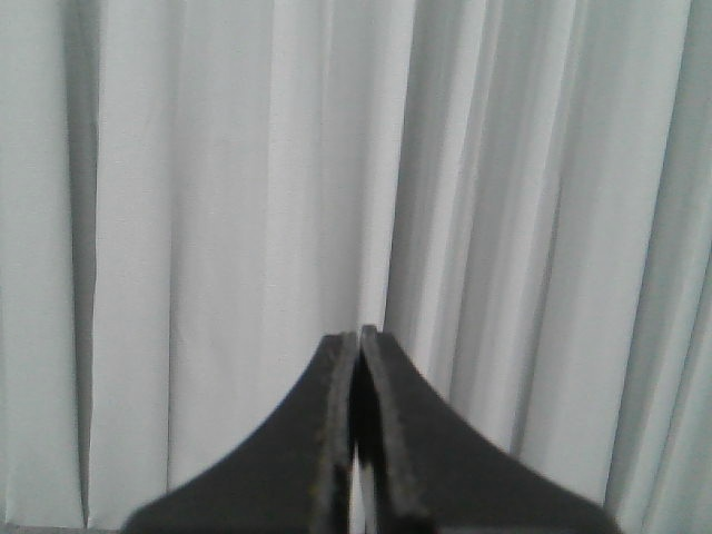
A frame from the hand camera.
Which one is less deep in the scene, pixel <52, 137> or pixel <668, 363>?
[1] pixel <52, 137>
[2] pixel <668, 363>
[1] pixel <52, 137>

how far away is pixel <431, 61> from the camera in this shot
[1] 0.638m
[2] 1.061m
[1] 0.638m

At what distance from the camera does pixel <495, 26> appear?
[1] 0.863m
[2] 1.216m
[3] 0.613m
[3] 0.613m

